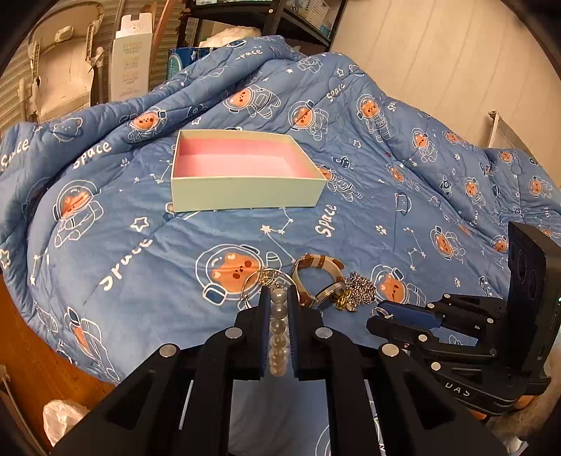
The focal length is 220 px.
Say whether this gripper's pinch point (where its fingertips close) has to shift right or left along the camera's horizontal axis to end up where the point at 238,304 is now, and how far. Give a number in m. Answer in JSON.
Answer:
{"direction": "left", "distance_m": 0.037}

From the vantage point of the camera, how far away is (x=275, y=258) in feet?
0.755

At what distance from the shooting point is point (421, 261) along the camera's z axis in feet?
0.998

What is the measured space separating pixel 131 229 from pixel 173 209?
5.8 centimetres

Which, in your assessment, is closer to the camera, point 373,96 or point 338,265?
point 338,265

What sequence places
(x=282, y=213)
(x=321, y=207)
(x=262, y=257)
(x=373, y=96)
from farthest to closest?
(x=373, y=96) → (x=321, y=207) → (x=282, y=213) → (x=262, y=257)

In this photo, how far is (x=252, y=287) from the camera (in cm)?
19.9

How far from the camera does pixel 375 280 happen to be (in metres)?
0.251

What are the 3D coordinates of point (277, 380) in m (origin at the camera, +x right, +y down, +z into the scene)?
(-0.002, 0.114, 0.143)

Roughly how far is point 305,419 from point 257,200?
24.4cm

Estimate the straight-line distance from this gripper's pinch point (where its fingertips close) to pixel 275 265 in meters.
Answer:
0.093

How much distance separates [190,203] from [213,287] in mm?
108

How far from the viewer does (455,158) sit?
485mm

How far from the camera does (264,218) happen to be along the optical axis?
0.270 metres

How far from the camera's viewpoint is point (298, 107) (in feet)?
1.353

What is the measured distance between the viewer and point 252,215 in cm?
26.8

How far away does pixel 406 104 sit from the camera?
20.55 inches

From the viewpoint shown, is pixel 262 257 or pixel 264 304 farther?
pixel 262 257

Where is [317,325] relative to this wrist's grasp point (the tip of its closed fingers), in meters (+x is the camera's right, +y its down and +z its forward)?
(0.016, 0.004, -0.045)

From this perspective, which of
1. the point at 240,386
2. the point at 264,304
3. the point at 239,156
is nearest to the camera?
the point at 264,304

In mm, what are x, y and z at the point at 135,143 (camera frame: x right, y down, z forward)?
(-257, -164, 294)

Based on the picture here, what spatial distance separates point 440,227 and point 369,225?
21.5 cm

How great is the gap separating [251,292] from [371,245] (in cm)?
19.1

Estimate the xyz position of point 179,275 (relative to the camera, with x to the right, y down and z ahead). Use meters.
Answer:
(-0.093, 0.037, 0.183)

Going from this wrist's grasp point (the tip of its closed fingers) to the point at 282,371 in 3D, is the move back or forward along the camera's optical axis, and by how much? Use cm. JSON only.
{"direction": "back", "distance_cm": 3.0}

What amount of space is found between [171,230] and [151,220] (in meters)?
0.030

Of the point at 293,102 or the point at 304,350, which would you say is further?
the point at 293,102
